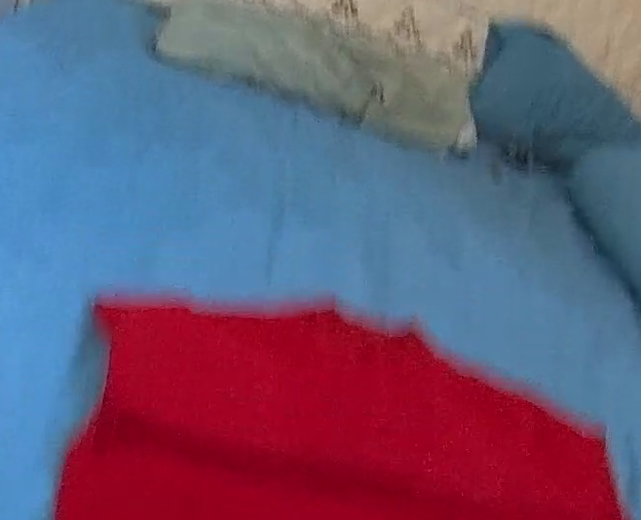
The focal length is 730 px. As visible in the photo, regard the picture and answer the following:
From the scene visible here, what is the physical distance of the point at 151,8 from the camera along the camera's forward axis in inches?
63.31

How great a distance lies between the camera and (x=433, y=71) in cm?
149.0

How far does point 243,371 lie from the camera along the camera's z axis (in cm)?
50.6

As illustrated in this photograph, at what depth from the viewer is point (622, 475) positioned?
1.950ft

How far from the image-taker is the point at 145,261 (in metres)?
0.608

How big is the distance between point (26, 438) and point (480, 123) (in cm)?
140.4

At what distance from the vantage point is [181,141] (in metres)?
0.911

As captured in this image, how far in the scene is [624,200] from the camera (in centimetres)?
115.4

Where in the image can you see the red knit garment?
(336,454)

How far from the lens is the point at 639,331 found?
0.923 meters

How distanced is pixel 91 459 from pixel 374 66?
1.145 meters

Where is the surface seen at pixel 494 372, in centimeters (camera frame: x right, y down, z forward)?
(16.6, 10.2, 67.1)

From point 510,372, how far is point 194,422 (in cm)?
36.4

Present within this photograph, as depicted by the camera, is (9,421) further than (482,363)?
No

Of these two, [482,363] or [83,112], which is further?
[83,112]

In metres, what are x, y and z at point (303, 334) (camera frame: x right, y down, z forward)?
(-0.014, 0.060, 0.584)

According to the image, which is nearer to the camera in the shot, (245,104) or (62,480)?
(62,480)

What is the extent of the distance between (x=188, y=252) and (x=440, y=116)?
2.783 ft
